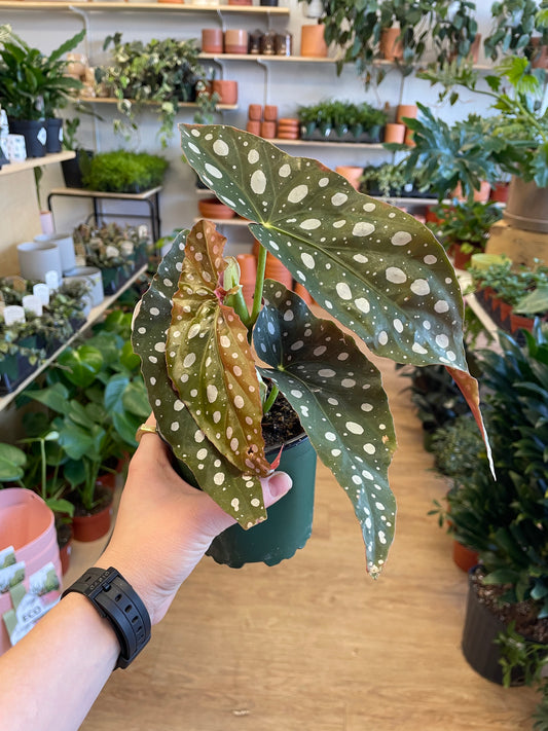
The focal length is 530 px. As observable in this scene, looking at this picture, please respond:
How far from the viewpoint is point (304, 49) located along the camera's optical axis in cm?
391

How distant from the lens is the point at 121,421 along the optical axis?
5.86 ft

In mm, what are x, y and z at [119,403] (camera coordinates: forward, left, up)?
(1803, 523, -129)

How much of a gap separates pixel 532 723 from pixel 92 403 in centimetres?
172

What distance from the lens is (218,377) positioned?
0.56 metres

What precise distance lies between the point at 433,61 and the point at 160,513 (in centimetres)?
436

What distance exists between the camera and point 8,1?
12.8 ft

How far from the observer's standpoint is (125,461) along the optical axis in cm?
215

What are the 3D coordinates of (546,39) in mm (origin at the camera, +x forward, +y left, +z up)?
(3432, -1759, 2104)

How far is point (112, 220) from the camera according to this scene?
466 centimetres

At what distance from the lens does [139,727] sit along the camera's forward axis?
4.73 ft

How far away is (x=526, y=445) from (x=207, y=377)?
1.10 metres

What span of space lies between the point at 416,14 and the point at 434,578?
3.29 m

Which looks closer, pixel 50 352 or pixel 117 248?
pixel 50 352

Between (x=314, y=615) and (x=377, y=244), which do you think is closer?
(x=377, y=244)

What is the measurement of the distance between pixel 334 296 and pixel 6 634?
4.39 ft

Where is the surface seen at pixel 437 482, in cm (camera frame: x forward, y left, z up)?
(250, -77, -55)

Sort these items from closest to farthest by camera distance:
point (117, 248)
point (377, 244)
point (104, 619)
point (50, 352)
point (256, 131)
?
point (377, 244)
point (104, 619)
point (50, 352)
point (117, 248)
point (256, 131)

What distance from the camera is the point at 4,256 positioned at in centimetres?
208

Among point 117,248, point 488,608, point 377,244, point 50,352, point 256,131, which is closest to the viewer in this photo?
point 377,244

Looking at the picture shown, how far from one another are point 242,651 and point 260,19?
4.25 m

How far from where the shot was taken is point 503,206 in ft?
13.0

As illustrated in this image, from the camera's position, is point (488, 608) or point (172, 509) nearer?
point (172, 509)
